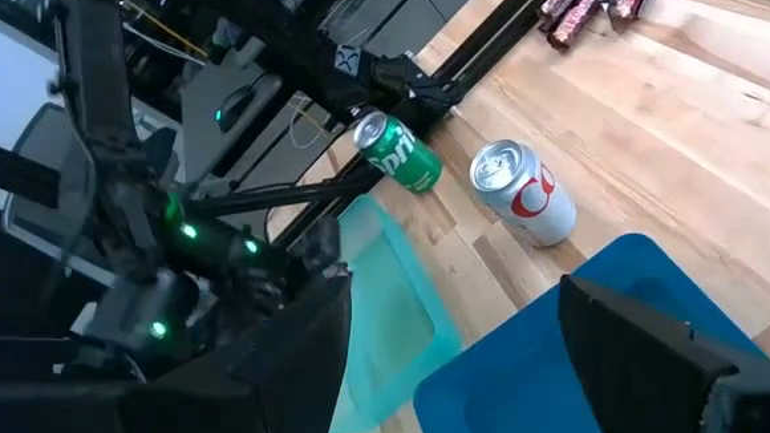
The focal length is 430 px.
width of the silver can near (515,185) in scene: 6 cm.
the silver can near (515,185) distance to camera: 38 cm.
